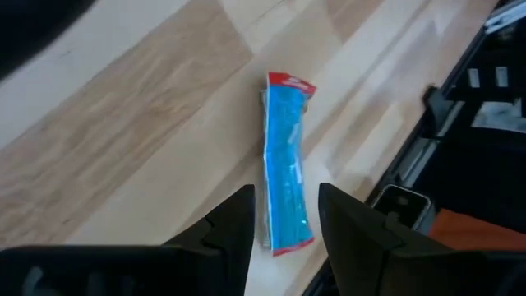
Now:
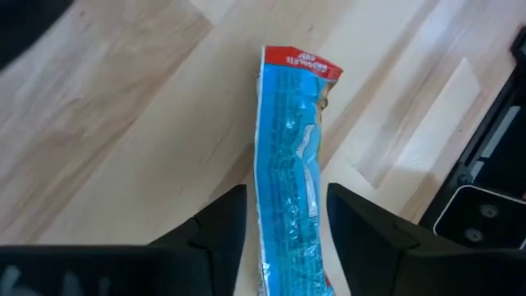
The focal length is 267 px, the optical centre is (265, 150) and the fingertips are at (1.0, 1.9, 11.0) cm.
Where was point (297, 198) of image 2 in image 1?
[290, 170]
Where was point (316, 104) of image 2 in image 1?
[301, 109]
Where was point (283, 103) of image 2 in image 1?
[282, 109]
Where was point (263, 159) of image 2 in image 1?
[270, 144]
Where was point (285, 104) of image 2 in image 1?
[283, 110]
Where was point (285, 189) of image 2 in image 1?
[283, 165]
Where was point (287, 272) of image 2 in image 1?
[284, 220]
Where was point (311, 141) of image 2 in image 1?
[298, 133]
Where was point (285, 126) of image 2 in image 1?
[283, 124]
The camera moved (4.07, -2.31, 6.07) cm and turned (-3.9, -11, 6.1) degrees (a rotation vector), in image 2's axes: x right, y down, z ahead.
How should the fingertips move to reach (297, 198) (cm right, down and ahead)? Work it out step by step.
Match in image 1: (290, 170)
Lens distortion: small
Corrected for the turn = (290, 170) rotated by (3.9, 11, -6.1) degrees = (344, 147)
Shift in y = 147 - 198 = -51 px
Pixels from centre = 147 - 150 = -3 px
Depth = (focal length × move down - pixels from centre × move ahead) / shift = (267 × (-2.31) - (-3) × 6.07) / (-51) = (-616.77 - (-18.21)) / (-51) = -598.56 / (-51) = 11.7 cm
Right of the camera = (x - centre x) × depth / focal length = (297 - 265) × 11.7 / 267 = 1.4 cm
Down from the camera = (y - centre y) × depth / focal length = (198 - 150) × 11.7 / 267 = 2.1 cm
From the fingertips = (right, down, depth) - fingertips = (1.4, 2.1, 11.7) - (1.0, 1.9, 11.0) = (0.4, 0.2, 0.7) cm
Between the fingers? maybe
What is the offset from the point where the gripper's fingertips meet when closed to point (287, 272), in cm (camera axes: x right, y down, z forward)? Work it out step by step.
Match in image 1: (284, 220)
Lens distortion: small
Corrected for the turn = (284, 220) rotated by (3.9, 11, -6.1) degrees = (343, 198)
Shift in y = 198 - 272 = -74 px
Pixels from centre = 198 - 150 = 48 px
Depth = (focal length × move down - pixels from centre × move ahead) / shift = (267 × (-2.31) - 48 × 6.07) / (-74) = (-616.77 - 291.36) / (-74) = -908.13 / (-74) = 12.3 cm
Right of the camera = (x - centre x) × depth / focal length = (287 - 265) × 12.3 / 267 = 1.0 cm
Down from the camera = (y - centre y) × depth / focal length = (272 - 150) × 12.3 / 267 = 5.6 cm
From the fingertips = (right, down, depth) - fingertips = (1.0, 5.6, 12.3) - (1.0, 1.9, 11.0) = (0.0, 3.7, 1.3) cm
Between the fingers? no
